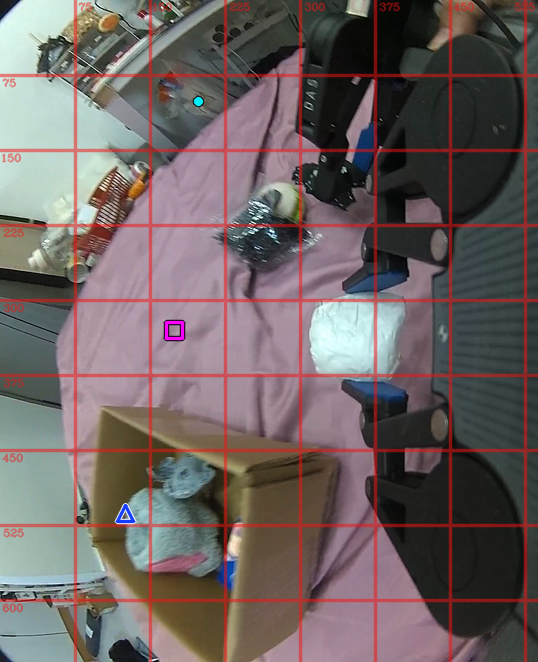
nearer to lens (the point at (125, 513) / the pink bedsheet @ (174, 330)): The point at (125, 513)
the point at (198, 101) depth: 66.9 cm
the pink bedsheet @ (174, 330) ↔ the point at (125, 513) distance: 21.0 cm
